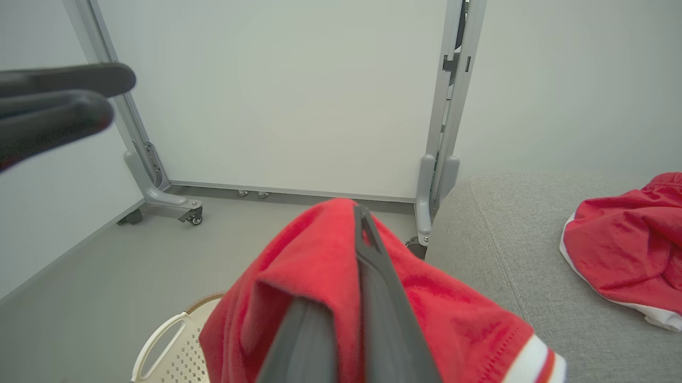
How far is the spot at pixel (x=613, y=133) from me, looking through this camera? (in m) A rough figure will do. Answer in a sentence. -> The depth is 0.64 meters.
How far is the spot at pixel (x=599, y=259) from me, looking through this camera? (in m) A rough figure will do. Answer in a sentence. -> The depth is 0.23 meters.
How far is the spot at pixel (x=557, y=333) from me, looking through this camera? (in m) A rough figure will do. Answer in a sentence. -> The depth is 0.22 meters.
How far is the spot at pixel (x=275, y=48) from me, looking through this camera? (in m) A rough figure will do. Answer in a sentence. -> The depth is 0.69 meters.
How far is the spot at pixel (x=488, y=176) from me, looking through this camera? (in m) A rough figure will do. Answer in a sentence. -> The depth is 0.46 meters.
How far is the spot at pixel (x=147, y=150) from me, looking through this camera? (in m) A rough figure will do. Answer in a sentence. -> The depth is 0.92 meters.
